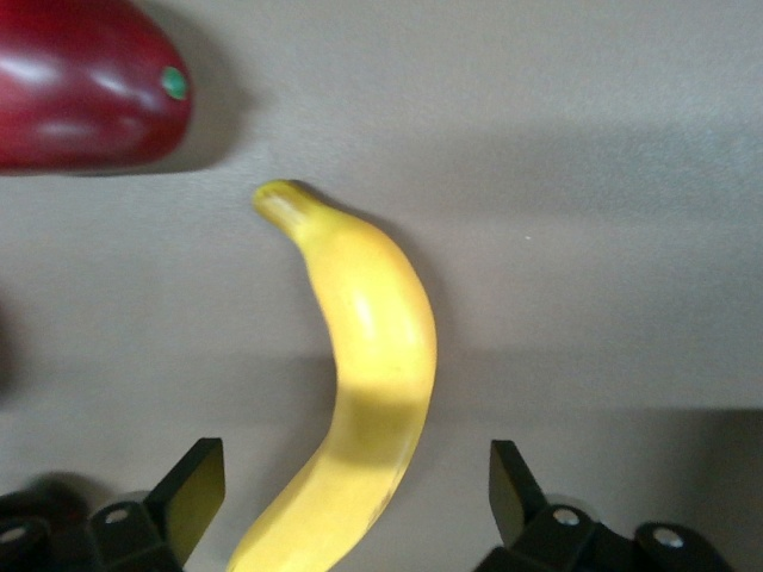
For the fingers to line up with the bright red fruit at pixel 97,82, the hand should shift 2.9 inches left.
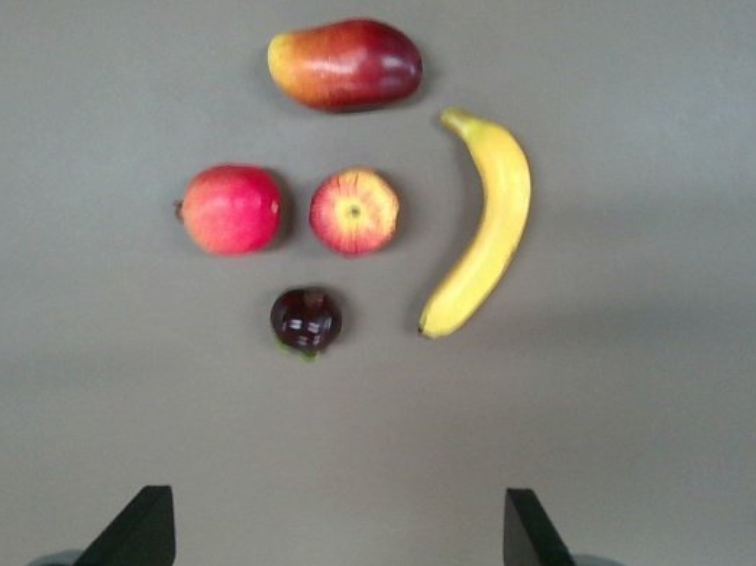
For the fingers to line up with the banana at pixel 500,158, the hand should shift 4.3 inches right.
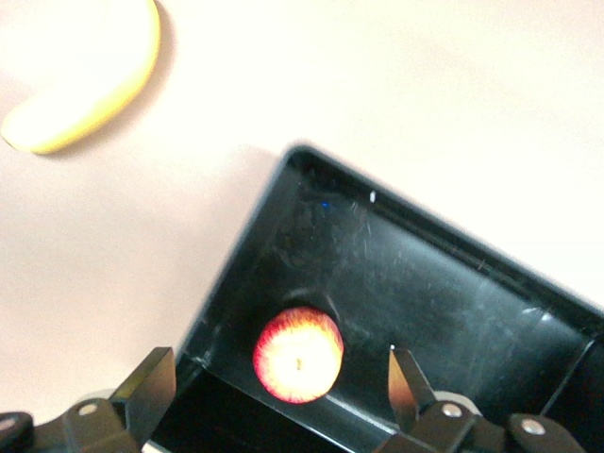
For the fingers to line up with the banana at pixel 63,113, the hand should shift 8.4 inches left.
